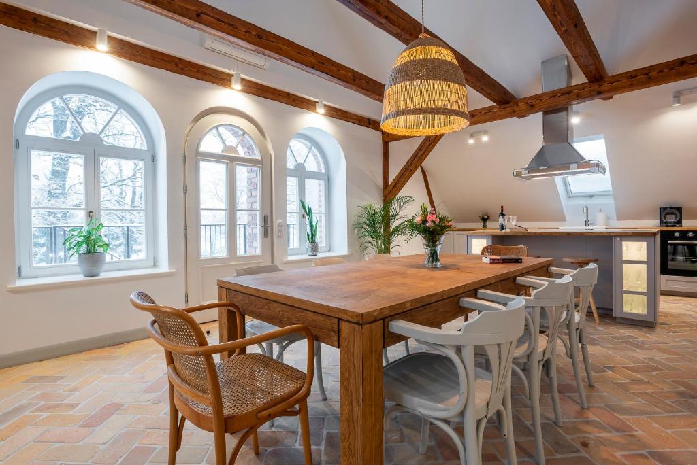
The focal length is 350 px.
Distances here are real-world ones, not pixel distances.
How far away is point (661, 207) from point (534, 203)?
173 cm

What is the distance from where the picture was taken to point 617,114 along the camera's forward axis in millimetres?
4652

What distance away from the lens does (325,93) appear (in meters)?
4.71

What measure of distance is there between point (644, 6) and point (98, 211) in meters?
5.76

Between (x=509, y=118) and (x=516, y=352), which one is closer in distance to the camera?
(x=516, y=352)

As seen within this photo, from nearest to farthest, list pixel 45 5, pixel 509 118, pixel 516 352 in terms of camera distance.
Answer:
pixel 516 352 < pixel 45 5 < pixel 509 118

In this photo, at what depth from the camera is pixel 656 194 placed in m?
5.23

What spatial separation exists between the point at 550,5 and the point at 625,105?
2.70m

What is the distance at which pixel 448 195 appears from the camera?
23.9 ft

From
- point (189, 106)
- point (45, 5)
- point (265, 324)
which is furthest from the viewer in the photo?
point (189, 106)

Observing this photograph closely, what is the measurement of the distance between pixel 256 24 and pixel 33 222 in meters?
2.93

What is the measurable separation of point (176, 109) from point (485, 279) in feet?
10.9

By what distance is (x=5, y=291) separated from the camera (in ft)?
8.60

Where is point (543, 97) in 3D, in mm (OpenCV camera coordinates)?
(2454, -1700, 4434)

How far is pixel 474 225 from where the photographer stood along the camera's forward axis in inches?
292

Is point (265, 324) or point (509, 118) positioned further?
point (509, 118)

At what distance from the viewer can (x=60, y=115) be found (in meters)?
3.12

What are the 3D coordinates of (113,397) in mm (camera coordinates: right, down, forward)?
(-1450, 1017, 2172)

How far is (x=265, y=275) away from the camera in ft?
6.68

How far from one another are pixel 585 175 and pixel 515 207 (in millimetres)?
1209

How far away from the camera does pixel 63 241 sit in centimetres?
309

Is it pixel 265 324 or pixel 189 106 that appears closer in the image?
pixel 265 324

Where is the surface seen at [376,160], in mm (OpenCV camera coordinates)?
(471, -1209, 5875)
